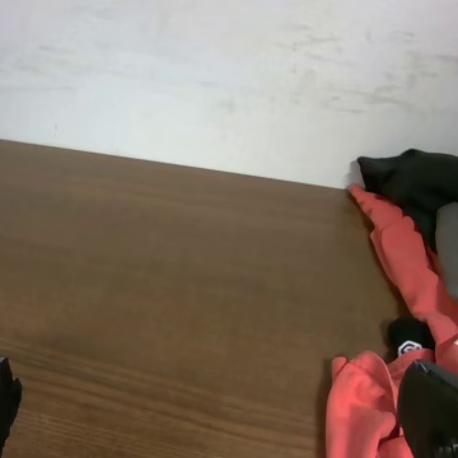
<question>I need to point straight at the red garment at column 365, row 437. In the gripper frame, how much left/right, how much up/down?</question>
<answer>right 9.5 cm and down 14.7 cm</answer>
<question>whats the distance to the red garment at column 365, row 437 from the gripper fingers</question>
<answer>20.3 cm</answer>
